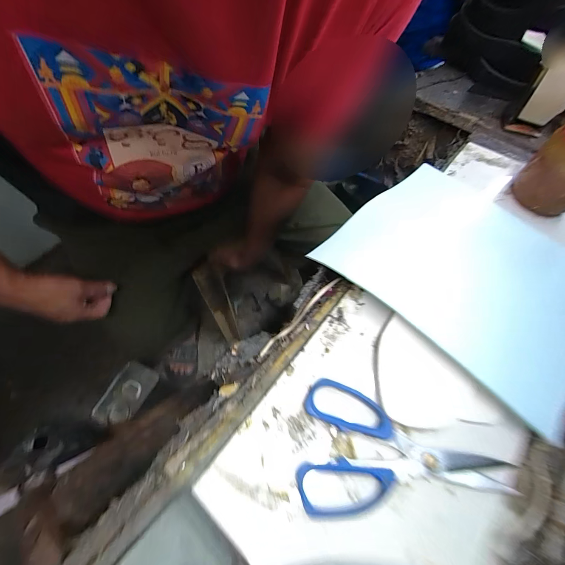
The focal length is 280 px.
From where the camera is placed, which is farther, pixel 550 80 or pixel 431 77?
pixel 431 77

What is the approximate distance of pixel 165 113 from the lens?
247 millimetres

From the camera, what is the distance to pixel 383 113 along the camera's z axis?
61.1 centimetres

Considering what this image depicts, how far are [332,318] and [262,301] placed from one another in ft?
2.647

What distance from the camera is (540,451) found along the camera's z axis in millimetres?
245

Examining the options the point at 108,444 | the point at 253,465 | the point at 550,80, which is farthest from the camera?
the point at 108,444

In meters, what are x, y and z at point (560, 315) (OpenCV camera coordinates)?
(0.332, 0.039, 0.329)

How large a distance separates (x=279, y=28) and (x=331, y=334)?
0.837ft

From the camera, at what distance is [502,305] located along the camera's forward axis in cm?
47.1

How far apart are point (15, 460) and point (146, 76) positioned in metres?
0.888

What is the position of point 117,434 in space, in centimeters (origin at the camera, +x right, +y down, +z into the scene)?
(-35.0, 32.3, 58.5)

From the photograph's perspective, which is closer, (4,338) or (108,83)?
(108,83)

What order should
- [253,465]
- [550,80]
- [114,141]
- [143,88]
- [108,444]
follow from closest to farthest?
[143,88] < [253,465] < [114,141] < [550,80] < [108,444]

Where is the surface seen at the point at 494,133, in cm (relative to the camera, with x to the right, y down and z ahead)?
(37.6, -26.4, 48.9)

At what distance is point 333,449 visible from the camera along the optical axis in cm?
24.1

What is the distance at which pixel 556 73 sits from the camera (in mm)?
448

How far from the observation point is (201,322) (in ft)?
3.349

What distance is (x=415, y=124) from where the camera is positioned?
1.880ft

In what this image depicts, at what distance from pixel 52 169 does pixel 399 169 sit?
2.156 feet

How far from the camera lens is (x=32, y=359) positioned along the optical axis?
1018mm

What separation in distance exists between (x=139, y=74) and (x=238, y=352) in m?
0.260

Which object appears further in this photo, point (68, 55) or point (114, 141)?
point (114, 141)

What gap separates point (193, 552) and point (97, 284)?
390mm
